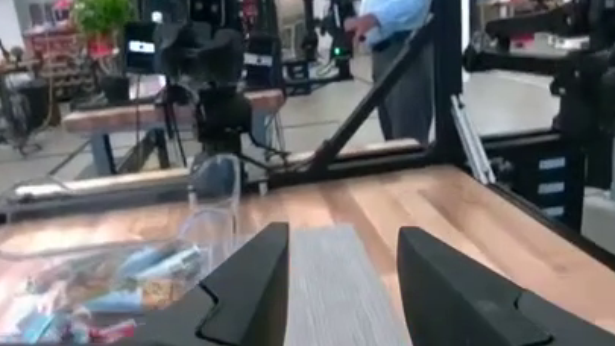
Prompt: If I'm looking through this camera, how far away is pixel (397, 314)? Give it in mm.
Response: 410 mm

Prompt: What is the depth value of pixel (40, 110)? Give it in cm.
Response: 448.1 cm

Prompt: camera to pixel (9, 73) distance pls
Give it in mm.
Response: 4582 mm

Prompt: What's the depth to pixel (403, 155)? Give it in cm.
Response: 82.3 cm

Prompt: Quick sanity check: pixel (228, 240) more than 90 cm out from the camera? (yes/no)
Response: No

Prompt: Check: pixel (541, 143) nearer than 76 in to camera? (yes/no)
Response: Yes

